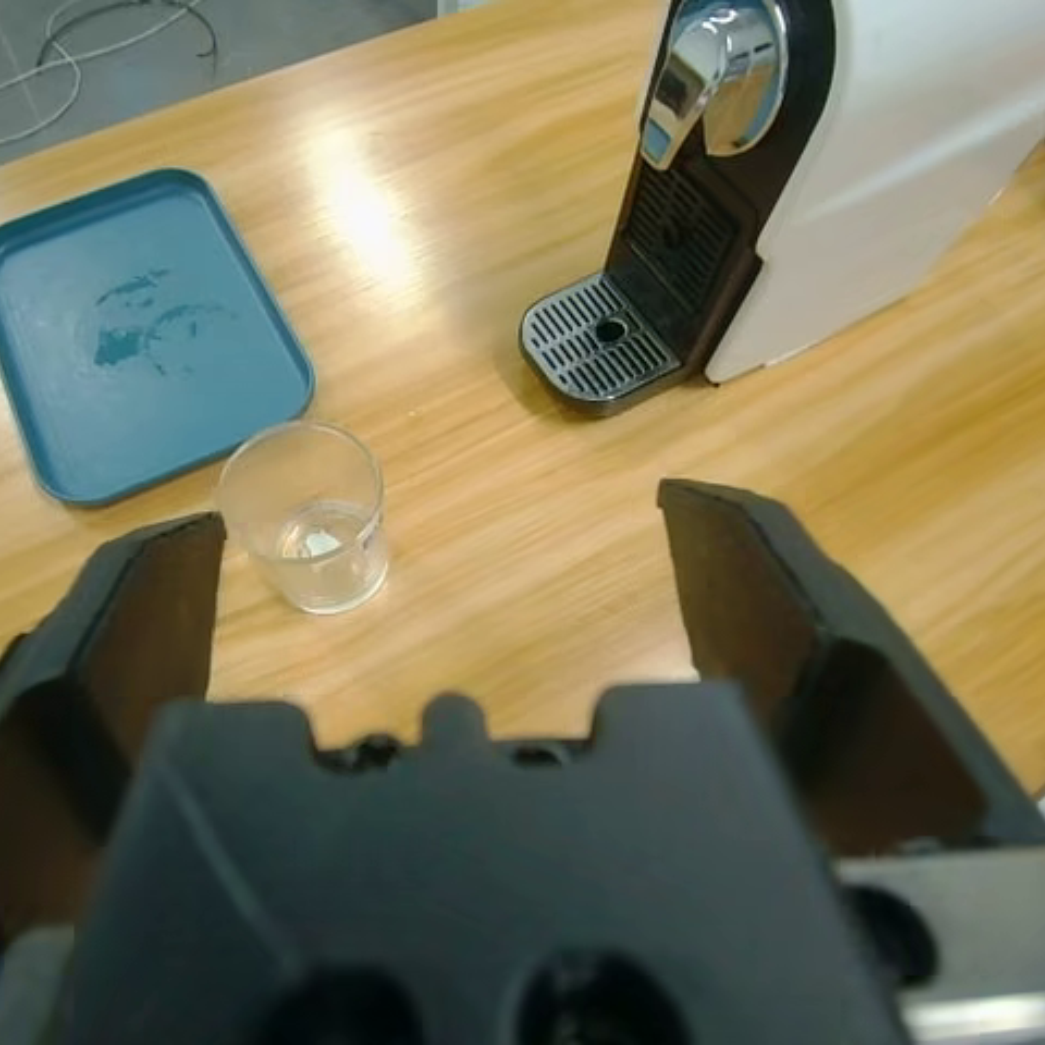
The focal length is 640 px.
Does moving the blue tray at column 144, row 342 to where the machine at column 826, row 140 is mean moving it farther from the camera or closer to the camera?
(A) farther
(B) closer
(B) closer
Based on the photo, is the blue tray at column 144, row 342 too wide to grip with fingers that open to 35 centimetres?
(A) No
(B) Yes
(A) No
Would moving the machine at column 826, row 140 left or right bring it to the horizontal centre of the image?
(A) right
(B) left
(B) left
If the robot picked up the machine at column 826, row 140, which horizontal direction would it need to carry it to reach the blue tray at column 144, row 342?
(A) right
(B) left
(B) left
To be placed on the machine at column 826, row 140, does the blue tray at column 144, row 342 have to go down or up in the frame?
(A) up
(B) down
(A) up
